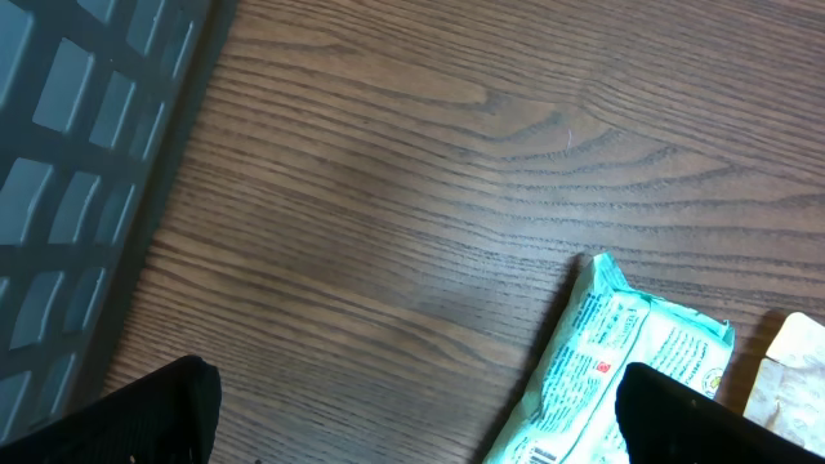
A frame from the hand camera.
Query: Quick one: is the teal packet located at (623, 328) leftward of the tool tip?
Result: no
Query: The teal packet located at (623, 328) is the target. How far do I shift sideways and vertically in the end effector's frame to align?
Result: 92 millimetres to the right, 45 millimetres down
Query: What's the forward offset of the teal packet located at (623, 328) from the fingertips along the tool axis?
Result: approx. 74 millimetres
